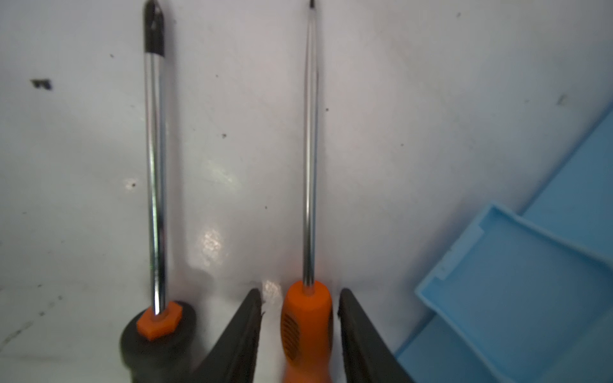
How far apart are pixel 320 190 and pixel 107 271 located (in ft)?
0.305

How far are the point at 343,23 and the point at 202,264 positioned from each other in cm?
10.3

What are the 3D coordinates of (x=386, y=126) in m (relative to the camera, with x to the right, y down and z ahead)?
(0.034, -0.020, 0.084)

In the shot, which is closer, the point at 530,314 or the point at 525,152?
the point at 530,314

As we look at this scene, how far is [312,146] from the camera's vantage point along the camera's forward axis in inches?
3.23

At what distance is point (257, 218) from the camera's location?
8.9cm

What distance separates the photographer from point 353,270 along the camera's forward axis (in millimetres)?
99

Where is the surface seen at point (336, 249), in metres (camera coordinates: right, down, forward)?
(0.017, 0.028, 0.095)

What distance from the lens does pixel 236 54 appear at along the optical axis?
0.073 m

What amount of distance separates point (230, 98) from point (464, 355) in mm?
131

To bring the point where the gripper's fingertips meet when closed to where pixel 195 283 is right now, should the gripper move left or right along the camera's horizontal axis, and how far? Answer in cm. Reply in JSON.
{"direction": "left", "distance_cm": 4.4}

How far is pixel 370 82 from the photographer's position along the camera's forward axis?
0.079 m

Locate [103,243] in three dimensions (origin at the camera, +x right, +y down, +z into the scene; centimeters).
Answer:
(-7.7, 2.3, 8.5)

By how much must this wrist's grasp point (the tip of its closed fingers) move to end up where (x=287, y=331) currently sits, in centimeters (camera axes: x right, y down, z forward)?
(-0.3, 0.6, -0.8)

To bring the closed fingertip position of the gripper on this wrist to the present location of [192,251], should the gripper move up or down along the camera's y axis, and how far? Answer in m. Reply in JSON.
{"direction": "up", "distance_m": 0.023}

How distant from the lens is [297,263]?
95 millimetres

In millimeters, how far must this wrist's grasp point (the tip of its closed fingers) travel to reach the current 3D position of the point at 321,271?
17

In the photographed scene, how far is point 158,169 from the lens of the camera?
3.09 inches

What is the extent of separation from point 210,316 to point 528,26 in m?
0.170

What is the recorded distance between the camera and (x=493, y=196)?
0.095m

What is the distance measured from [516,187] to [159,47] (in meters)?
0.150

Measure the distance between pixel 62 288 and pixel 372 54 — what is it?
0.149m

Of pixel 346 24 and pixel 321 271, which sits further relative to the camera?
pixel 321 271

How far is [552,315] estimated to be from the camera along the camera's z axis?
66mm
